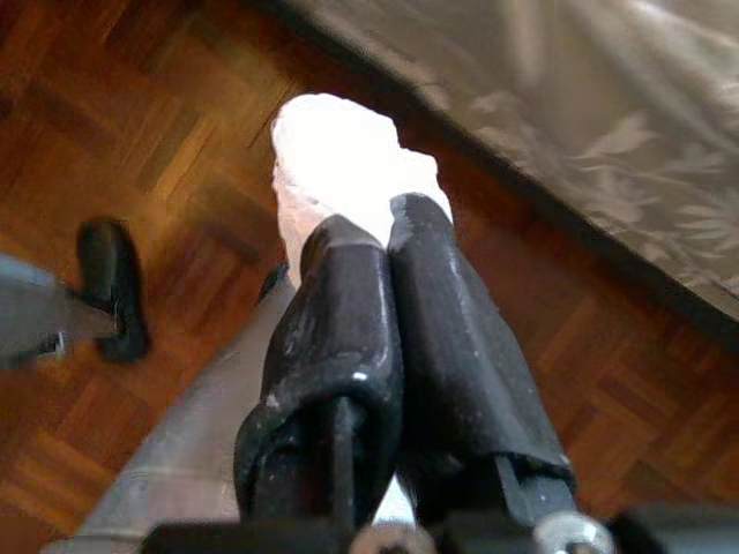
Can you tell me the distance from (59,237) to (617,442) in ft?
2.970

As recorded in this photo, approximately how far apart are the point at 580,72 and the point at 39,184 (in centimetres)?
70.0

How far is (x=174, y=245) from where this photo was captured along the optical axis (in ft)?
2.159

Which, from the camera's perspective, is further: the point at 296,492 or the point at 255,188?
the point at 255,188

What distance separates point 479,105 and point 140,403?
63.2 cm

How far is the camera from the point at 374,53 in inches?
16.55

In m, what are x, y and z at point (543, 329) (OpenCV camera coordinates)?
(0.263, 0.087, 0.686)

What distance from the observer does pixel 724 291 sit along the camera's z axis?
42.9cm

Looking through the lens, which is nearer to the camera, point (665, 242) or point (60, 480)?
point (665, 242)

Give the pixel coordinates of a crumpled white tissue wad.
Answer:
[341, 161]

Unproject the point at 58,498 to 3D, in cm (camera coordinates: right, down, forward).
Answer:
(-49.2, 36.2, 73.4)

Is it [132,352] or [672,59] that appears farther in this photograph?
[132,352]

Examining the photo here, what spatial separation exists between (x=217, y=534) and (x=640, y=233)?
46.9cm

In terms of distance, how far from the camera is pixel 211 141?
635 millimetres

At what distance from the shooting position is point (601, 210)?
0.430 meters

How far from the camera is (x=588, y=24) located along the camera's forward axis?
23.7 cm

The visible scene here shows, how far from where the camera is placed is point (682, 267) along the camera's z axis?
1.433 ft

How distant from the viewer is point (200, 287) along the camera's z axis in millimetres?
666
